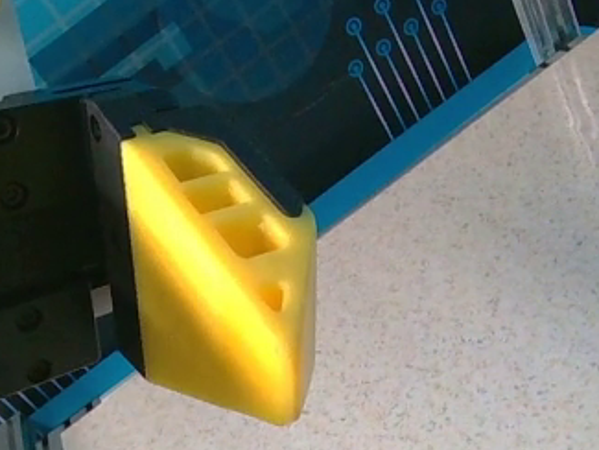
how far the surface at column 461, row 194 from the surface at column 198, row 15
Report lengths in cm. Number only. 30.1
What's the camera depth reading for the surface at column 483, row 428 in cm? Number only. 48.5
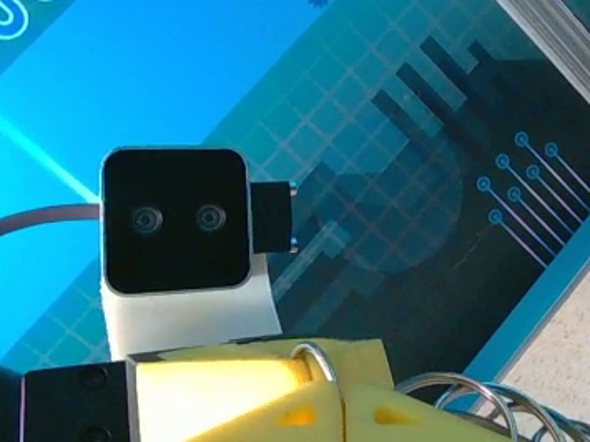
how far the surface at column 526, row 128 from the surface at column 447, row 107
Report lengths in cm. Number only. 10.6
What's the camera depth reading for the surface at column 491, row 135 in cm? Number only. 76.5
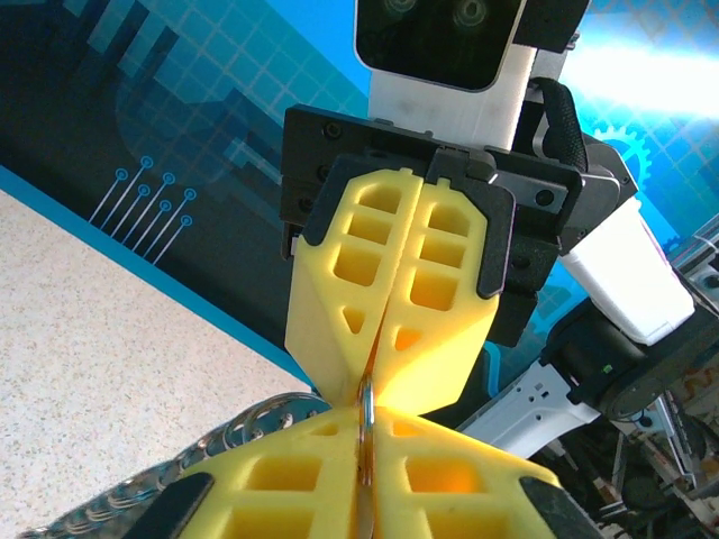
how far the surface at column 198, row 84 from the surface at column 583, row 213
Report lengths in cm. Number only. 54.2
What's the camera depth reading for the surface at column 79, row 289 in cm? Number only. 54.1
